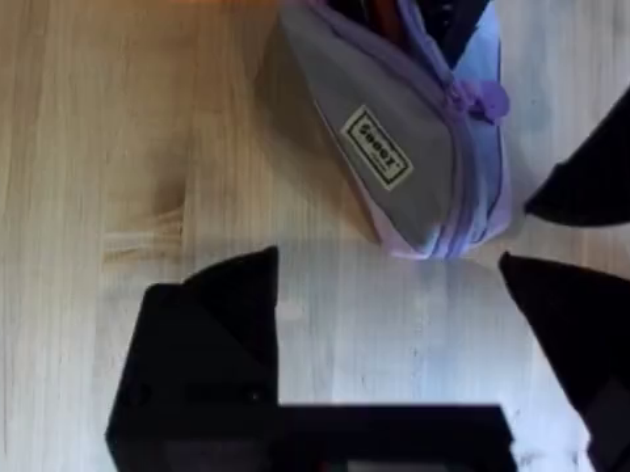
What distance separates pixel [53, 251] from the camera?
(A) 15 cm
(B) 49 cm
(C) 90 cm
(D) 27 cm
D
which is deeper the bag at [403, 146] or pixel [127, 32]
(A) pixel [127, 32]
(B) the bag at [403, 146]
A
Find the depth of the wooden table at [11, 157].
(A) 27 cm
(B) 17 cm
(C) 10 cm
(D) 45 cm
A
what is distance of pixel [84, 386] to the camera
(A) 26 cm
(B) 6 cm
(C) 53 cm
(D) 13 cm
A
